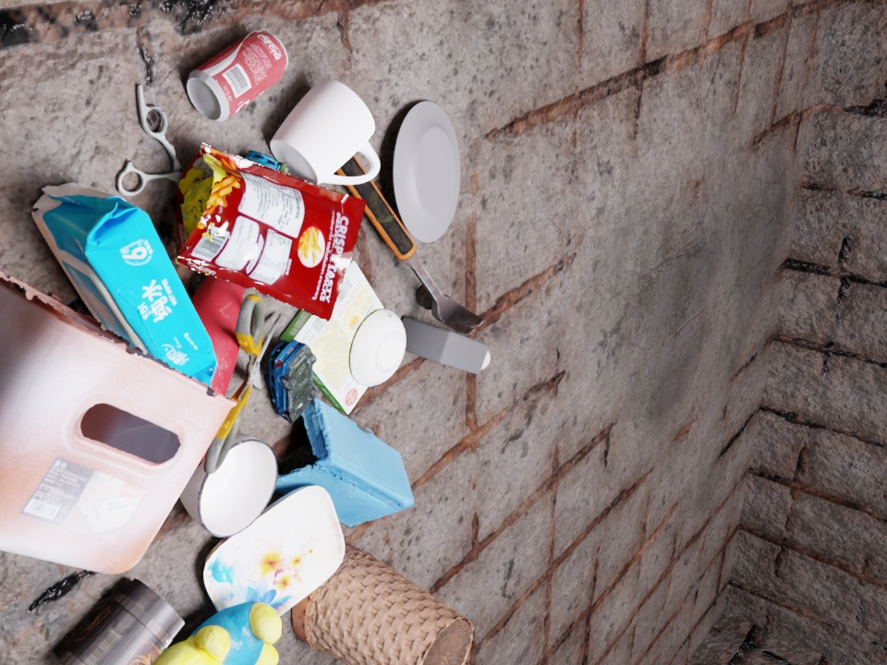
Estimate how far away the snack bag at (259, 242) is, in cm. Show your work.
Endpoints: (177, 186), (354, 248)
Actual span ≈ 18.8 cm
Span in the image = √((354 - 177)² + (248 - 186)²) = 188 px
Focal length ≈ 850 px
Depth = focal length × actual span / span in the image = 850 × 18.8 / 188 = 85.0 cm
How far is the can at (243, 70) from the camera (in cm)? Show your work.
Endpoints: (193, 106), (283, 44)
Actual span ≈ 10.6 cm
Span in the image = √((283 - 193)² + (106 - 44)²) = 109 px
Depth = focal length × actual span / span in the image = 850 × 10.6 / 109 = 82.7 cm
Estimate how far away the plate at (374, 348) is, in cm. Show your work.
Endpoints: (377, 309), (377, 385)
Actual span ≈ 9.7 cm
Span in the image = 385 - 309 = 76 px
Depth = focal length × actual span / span in the image = 850 × 9.7 / 76 = 108.5 cm
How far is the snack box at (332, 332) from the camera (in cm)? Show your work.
Endpoints: (356, 262), (345, 414)
Actual span ≈ 19.1 cm
Span in the image = √((356 - 345)² + (414 - 262)²) = 152 px
Depth = focal length × actual span / span in the image = 850 × 19.1 / 152 = 106.8 cm
